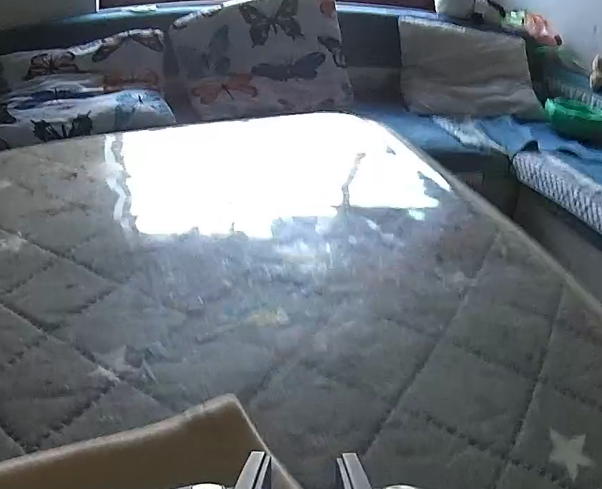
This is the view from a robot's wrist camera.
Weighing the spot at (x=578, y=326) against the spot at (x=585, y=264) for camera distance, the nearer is the spot at (x=578, y=326).
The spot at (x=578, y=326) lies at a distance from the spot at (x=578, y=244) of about one thousand two hundred sixty-six millimetres.
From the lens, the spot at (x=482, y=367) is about two hundred thirty-nine millimetres away.
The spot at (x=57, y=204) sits three hundred seventy-eight millimetres from the camera.
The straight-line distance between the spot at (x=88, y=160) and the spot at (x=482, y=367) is three hundred eighty-five millimetres.
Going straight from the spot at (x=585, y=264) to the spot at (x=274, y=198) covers one thousand two hundred sixty-five millimetres.
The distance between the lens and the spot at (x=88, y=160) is four hundred sixty-two millimetres.
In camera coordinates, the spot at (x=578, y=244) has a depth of one thousand three hundred seventy millimetres.
